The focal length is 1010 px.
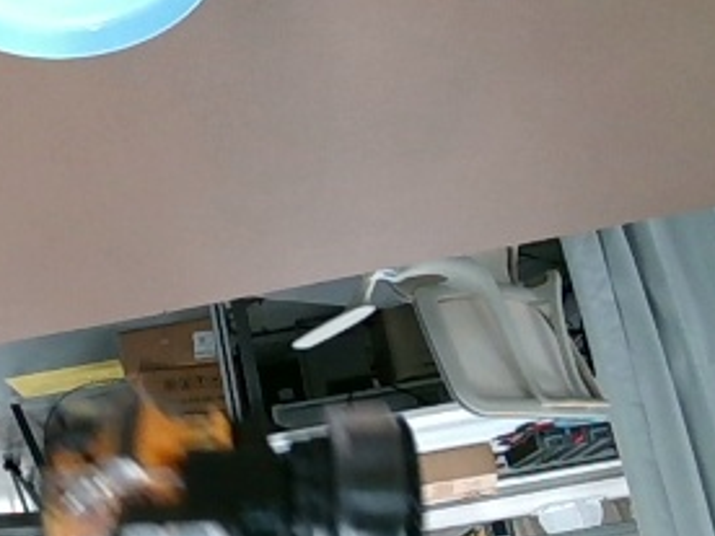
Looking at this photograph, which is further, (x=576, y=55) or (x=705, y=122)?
(x=705, y=122)

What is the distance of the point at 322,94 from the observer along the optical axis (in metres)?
0.842

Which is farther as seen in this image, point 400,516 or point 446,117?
point 446,117

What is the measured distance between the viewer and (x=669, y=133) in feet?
3.542

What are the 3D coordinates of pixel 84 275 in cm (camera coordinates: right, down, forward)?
(-30.1, 0.9, 107.5)

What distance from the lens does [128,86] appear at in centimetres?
75.8

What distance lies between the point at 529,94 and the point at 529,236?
364mm

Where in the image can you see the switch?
(117, 501)

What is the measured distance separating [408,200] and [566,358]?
0.989m

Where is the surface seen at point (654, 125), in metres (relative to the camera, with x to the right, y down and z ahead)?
(0.287, -0.140, 1.051)

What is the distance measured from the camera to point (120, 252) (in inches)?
41.16

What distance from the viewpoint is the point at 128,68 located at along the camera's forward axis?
73.6cm

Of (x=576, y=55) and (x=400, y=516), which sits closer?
(x=400, y=516)

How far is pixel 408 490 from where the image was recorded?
359 millimetres

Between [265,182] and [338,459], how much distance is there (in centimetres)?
63.1

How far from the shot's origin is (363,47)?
791mm

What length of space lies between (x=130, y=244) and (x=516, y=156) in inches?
15.87

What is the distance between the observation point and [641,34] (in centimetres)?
87.9
